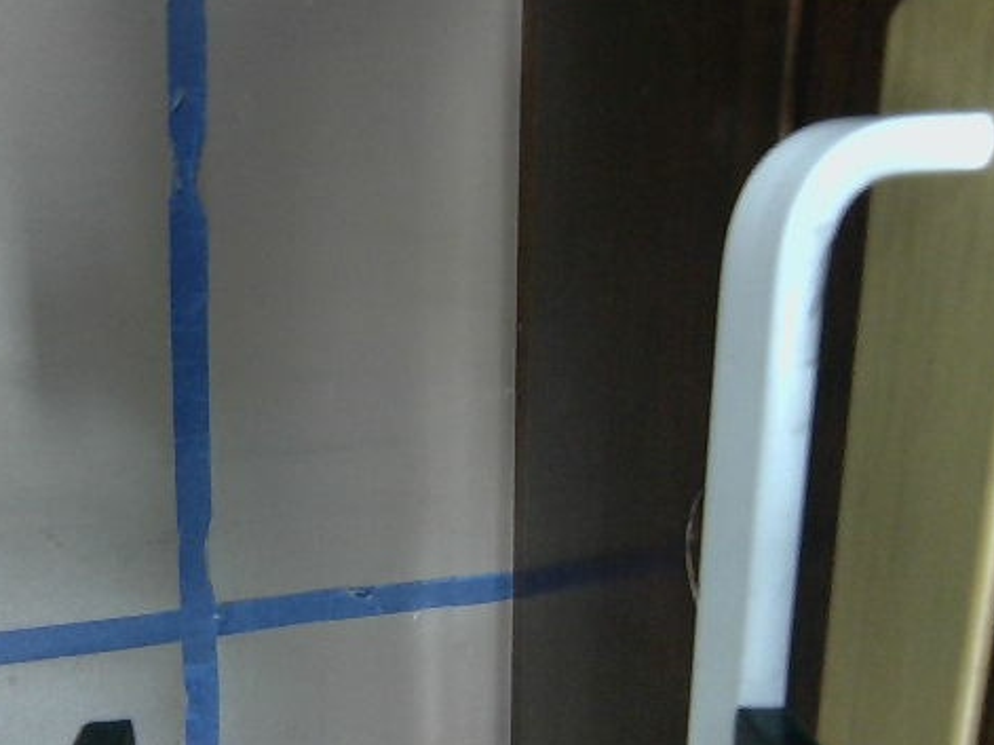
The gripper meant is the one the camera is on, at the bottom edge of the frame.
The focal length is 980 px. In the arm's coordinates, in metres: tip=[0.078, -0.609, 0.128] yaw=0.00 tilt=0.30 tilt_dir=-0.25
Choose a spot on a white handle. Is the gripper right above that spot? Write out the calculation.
White handle: pixel (798, 193)
Going straight down, the gripper lands at: (267, 503)
Gap right in the picture: about 0.047 m
Gap up in the picture: about 0.086 m
Picture right, in the arm's axes = (cos(yaw), sin(yaw)) = (cos(0.00), sin(0.00)) = (1.000, 0.000)
Picture up, in the arm's axes = (-sin(yaw), cos(yaw)) = (0.000, 1.000)
Move = gap right * picture right + gap up * picture up = 0.047 * (1.000, 0.000) + 0.086 * (0.000, 1.000) = (0.047, 0.086) m
Goal = tip + move = (0.078, -0.609) + (0.047, 0.086) = (0.125, -0.523) m
Length of the move = sqrt(0.047^2 + 0.086^2) = 0.098 m
Lined up (within 0.02 m)? 0.098 >= 0.02, so no
